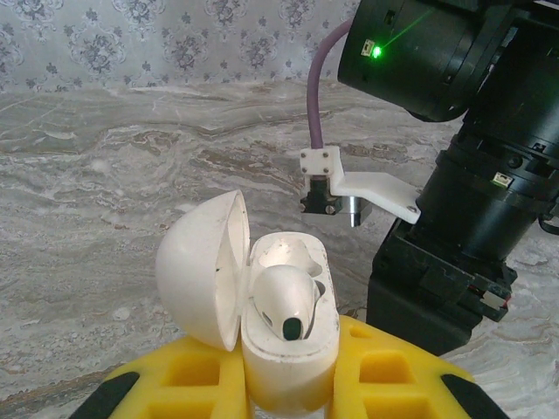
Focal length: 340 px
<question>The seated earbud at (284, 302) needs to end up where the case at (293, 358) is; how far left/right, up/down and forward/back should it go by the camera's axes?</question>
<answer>right by 2mm, down by 9mm and back by 4mm</answer>
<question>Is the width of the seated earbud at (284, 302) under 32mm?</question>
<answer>yes</answer>
